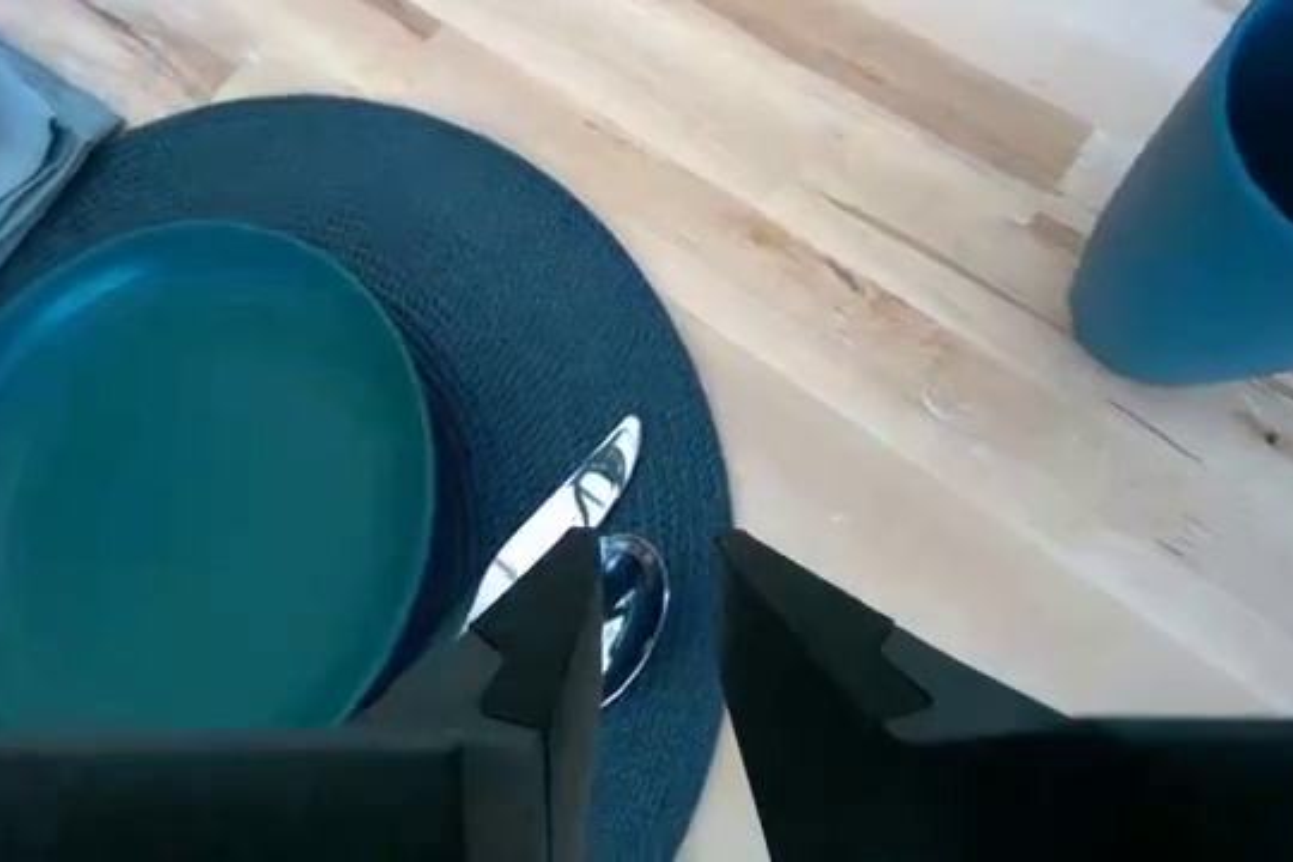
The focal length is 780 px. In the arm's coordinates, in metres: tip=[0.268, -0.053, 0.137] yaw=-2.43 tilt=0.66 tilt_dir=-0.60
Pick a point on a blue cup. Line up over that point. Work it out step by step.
Blue cup: pixel (1241, 204)
Going straight down, the gripper lands at: (712, 615)
Offset right in the picture: about 0.112 m
Offset up in the picture: about 0.074 m
Picture right, in the arm's axes = (cos(yaw), sin(yaw)) = (cos(-2.43), sin(-2.43)) = (-0.757, -0.653)
Picture up, in the arm's axes = (-sin(yaw), cos(yaw)) = (0.653, -0.757)
Move = offset right * picture right + offset up * picture up = 0.112 * (-0.757, -0.653) + 0.074 * (0.653, -0.757) = (-0.036, -0.129) m
Goal = tip + move = (0.268, -0.053) + (-0.036, -0.129) = (0.232, -0.182) m
Length of the move = sqrt((-0.036)^2 + (-0.129)^2) = 0.134 m
Already lined up (within 0.02 m)? 0.134 >= 0.02, so no
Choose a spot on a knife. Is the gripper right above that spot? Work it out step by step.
Knife: pixel (556, 508)
Going straight down, the gripper lands at: (712, 615)
Offset right in the picture: about -0.049 m
Offset up in the picture: about 0.036 m
Picture right, in the arm's axes = (cos(yaw), sin(yaw)) = (cos(-2.43), sin(-2.43)) = (-0.757, -0.653)
Picture up, in the arm's axes = (-sin(yaw), cos(yaw)) = (0.653, -0.757)
Move = offset right * picture right + offset up * picture up = -0.049 * (-0.757, -0.653) + 0.036 * (0.653, -0.757) = (0.061, 0.005) m
Goal = tip + move = (0.268, -0.053) + (0.061, 0.005) = (0.329, -0.048) m
Length of the move = sqrt(0.061^2 + 0.005^2) = 0.061 m
Lined up (within 0.02 m)? 0.061 >= 0.02, so no
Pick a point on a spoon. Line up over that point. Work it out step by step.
Spoon: pixel (623, 587)
Going straight down, the gripper lands at: (712, 615)
Offset right in the picture: about -0.024 m
Offset up in the picture: about 0.007 m
Picture right, in the arm's axes = (cos(yaw), sin(yaw)) = (cos(-2.43), sin(-2.43)) = (-0.757, -0.653)
Picture up, in the arm's axes = (-sin(yaw), cos(yaw)) = (0.653, -0.757)
Move = offset right * picture right + offset up * picture up = -0.024 * (-0.757, -0.653) + 0.007 * (0.653, -0.757) = (0.023, 0.010) m
Goal = tip + move = (0.268, -0.053) + (0.023, 0.010) = (0.291, -0.043) m
Length of the move = sqrt(0.023^2 + 0.010^2) = 0.025 m
Already lined up (within 0.02 m)? 0.025 >= 0.02, so no
